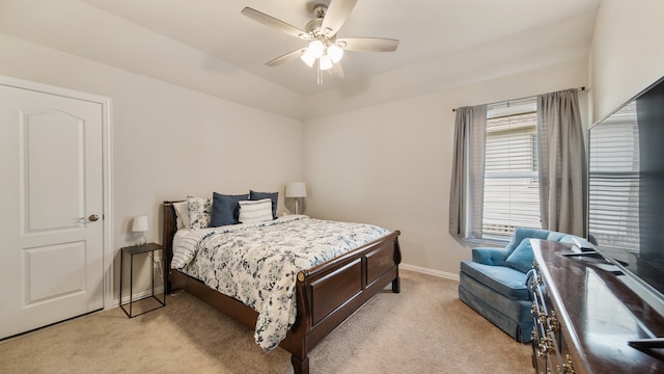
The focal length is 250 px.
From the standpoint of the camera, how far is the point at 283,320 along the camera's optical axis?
1623 millimetres

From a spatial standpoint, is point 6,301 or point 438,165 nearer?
point 6,301

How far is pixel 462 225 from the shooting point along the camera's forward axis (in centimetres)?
317

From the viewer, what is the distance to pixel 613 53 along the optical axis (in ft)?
5.76

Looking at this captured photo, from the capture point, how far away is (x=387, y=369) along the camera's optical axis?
176 centimetres

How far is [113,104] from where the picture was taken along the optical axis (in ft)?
8.76

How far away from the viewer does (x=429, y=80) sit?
3316mm

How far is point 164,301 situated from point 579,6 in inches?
194

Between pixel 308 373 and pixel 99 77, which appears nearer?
pixel 308 373

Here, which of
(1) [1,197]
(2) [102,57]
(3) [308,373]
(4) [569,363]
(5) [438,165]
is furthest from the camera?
(5) [438,165]

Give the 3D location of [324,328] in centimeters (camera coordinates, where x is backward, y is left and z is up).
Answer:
(-188, 6, -106)

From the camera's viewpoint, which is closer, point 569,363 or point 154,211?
point 569,363

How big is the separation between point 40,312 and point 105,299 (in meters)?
0.44

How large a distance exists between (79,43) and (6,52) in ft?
1.62

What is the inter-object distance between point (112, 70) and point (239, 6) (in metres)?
1.62

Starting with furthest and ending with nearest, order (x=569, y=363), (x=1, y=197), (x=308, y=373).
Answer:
(x=1, y=197), (x=308, y=373), (x=569, y=363)

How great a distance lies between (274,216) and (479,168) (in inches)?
111

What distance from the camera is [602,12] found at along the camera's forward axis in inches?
80.4

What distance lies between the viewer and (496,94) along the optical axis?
305 centimetres

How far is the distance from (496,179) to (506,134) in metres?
0.56

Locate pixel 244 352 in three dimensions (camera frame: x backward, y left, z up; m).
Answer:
(-1.93, 0.68, -1.28)

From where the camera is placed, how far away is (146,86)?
289cm

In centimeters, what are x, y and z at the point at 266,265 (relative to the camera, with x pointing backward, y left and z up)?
(-189, 50, -59)
